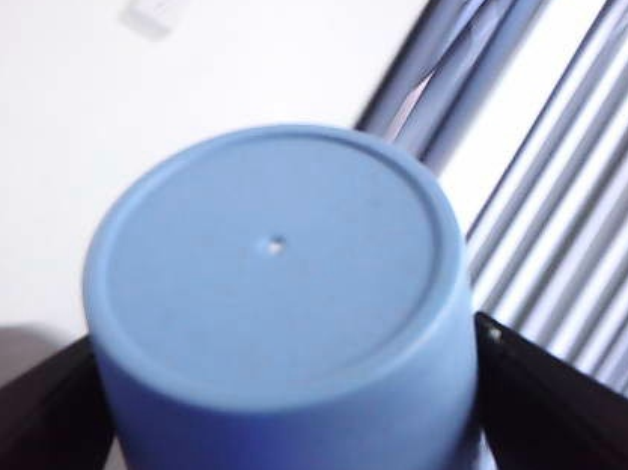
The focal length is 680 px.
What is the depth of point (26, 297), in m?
0.936
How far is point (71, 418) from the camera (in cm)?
10.4
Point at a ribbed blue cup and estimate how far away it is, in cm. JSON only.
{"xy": [277, 289], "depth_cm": 9.2}
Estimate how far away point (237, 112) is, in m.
1.038
